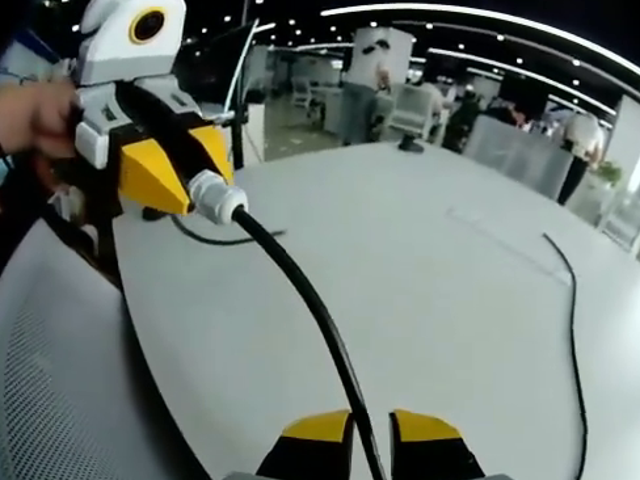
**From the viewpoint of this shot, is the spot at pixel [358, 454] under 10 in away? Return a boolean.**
True

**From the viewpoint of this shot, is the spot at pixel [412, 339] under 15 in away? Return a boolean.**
True

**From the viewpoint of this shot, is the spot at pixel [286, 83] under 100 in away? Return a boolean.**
False

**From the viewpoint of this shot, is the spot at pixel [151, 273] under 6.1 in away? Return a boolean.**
False

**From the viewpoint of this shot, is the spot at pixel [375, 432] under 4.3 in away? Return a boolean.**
False

